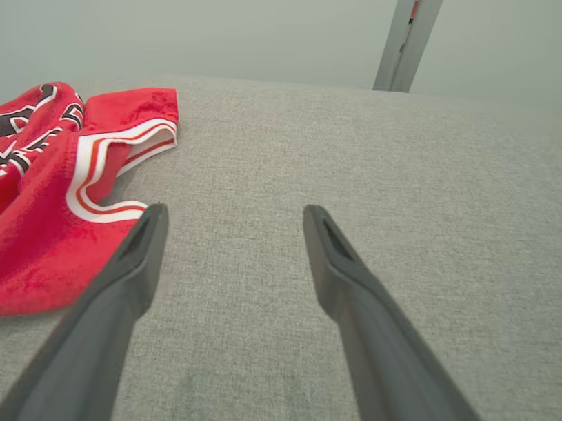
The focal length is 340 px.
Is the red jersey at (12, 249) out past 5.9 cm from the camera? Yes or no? yes
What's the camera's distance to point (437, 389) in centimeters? 6.1 cm
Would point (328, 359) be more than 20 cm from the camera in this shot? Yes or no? no
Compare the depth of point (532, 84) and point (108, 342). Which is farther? point (532, 84)
